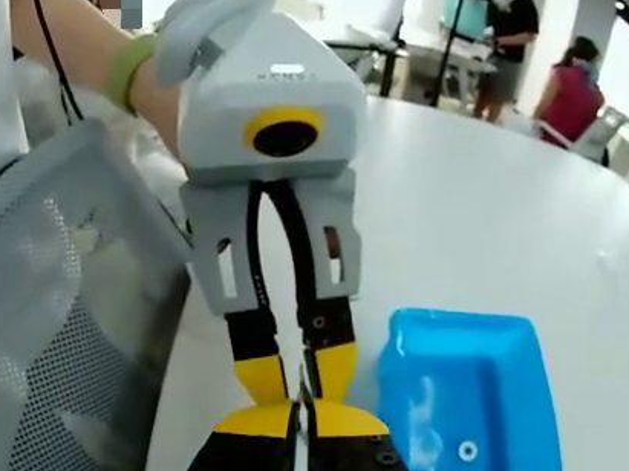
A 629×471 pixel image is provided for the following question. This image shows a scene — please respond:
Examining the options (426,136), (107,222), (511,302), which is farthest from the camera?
(426,136)

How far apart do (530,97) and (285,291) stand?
4.041m

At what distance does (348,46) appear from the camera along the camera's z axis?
2.189 feet

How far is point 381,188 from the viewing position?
400mm

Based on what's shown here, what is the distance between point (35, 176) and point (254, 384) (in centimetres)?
19.1

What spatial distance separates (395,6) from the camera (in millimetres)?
607

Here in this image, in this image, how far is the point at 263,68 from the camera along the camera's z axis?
0.092 meters

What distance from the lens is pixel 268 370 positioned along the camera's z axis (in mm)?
135

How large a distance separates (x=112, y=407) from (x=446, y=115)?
769 millimetres

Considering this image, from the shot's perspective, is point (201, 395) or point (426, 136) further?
point (426, 136)

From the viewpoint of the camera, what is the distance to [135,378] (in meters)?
0.202

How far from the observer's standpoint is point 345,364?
14.4cm

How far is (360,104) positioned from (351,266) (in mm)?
79

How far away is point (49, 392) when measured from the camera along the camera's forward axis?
0.138 m

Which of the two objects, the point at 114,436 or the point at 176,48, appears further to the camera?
the point at 114,436

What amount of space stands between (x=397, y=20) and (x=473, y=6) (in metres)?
1.377

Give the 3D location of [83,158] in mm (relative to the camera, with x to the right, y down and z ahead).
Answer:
(-167, -57, 186)

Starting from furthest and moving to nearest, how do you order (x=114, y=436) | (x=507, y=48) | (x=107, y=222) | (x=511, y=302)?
(x=507, y=48) → (x=511, y=302) → (x=107, y=222) → (x=114, y=436)

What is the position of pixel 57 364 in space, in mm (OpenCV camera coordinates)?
(-171, 86, 152)

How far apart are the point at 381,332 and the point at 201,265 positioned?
16.8cm

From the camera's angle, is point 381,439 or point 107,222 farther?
point 107,222

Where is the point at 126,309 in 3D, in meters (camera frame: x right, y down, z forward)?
(-0.146, 0.057, 0.216)

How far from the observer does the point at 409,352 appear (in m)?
0.231
